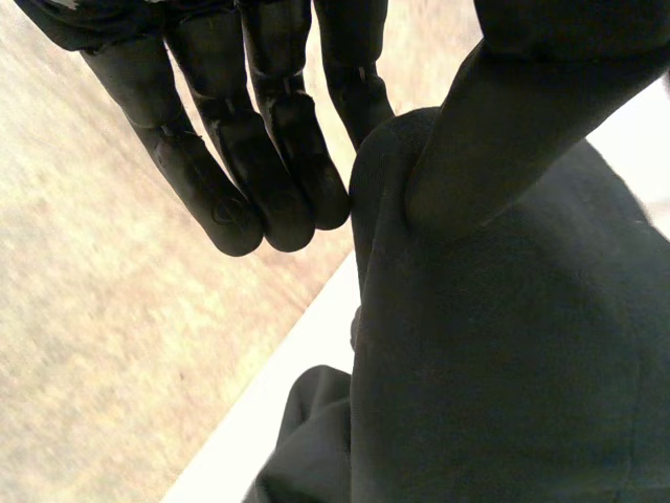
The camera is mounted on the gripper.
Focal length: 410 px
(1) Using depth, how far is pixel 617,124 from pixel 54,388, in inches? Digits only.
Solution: 35.4
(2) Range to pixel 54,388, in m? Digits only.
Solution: 0.558
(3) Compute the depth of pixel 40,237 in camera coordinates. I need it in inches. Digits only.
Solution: 21.5
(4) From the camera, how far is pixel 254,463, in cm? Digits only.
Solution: 53.9
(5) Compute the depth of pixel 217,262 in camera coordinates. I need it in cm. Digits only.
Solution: 66.1
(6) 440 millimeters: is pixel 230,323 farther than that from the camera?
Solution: yes
